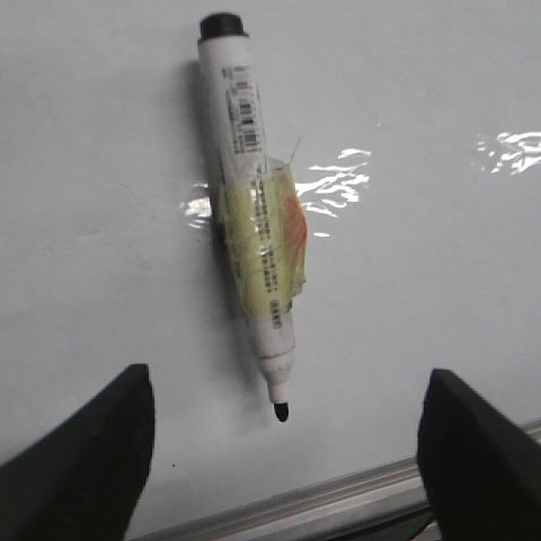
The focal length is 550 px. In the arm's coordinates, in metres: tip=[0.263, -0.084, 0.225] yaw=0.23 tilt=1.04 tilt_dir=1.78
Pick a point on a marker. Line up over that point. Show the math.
Marker: at (258, 211)
Spot straight below the gripper: (263, 537)
Offset right in the image ≈ -0.009 m
Offset up in the image ≈ 0.070 m
Image right, in the arm's axes = (cos(yaw), sin(yaw)) = (cos(0.23), sin(0.23)) = (0.974, 0.228)
Image up, in the arm's axes = (-sin(yaw), cos(yaw)) = (-0.228, 0.974)
Move = offset right · image right + offset up · image up = -0.009 · (0.974, 0.228) + 0.070 · (-0.228, 0.974) = (-0.025, 0.066) m
New position = tip + move = (0.263, -0.084) + (-0.025, 0.066) = (0.238, -0.018) m
Length of the move = √((-0.025)² + 0.066²) = 0.071 m
Lined up already (within 0.02 m)? 0.071 ≥ 0.02, so no
